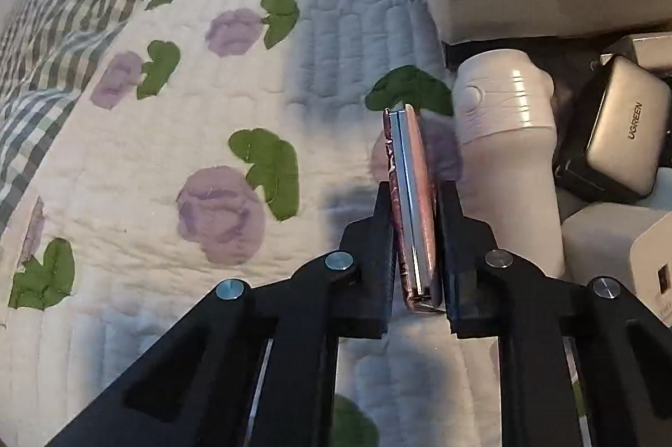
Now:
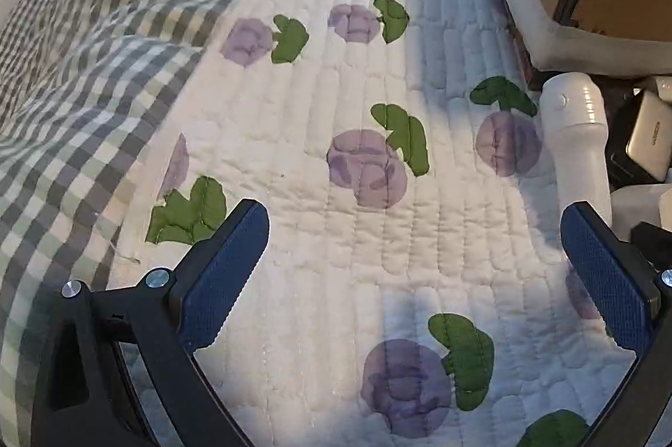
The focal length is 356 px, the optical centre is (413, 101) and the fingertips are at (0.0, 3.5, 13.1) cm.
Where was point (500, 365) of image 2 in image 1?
out of view
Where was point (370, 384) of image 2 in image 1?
out of view
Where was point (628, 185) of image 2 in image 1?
[595, 204]
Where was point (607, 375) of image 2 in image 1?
out of view
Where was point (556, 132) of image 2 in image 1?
[470, 144]
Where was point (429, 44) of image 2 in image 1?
[319, 40]
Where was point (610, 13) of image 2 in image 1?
out of view
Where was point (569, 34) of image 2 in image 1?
out of view
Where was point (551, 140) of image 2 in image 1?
[466, 154]
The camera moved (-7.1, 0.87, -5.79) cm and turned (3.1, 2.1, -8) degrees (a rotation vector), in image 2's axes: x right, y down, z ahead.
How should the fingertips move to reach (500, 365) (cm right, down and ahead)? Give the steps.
Match in image 1: out of view, so can't triangulate
Depth ≈ 12.9 cm
Right of the camera ≈ 4.1 cm
Down from the camera ≈ 12.3 cm
Offset = (right, down, depth) − fingertips = (4.1, 12.3, 12.9) − (0.0, 3.5, 13.1) = (4.1, 8.8, -0.2) cm
Is that point where the fingertips would close? no
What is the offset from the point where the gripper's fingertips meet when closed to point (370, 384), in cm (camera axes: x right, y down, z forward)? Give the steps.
Match in image 1: out of view, so can't triangulate
Depth ≈ 11.3 cm
Right of the camera ≈ -1.8 cm
Down from the camera ≈ 11.8 cm
Offset = (right, down, depth) − fingertips = (-1.8, 11.8, 11.3) − (0.0, 3.5, 13.1) = (-1.8, 8.3, -1.8) cm
Is that point where the fingertips would close? no
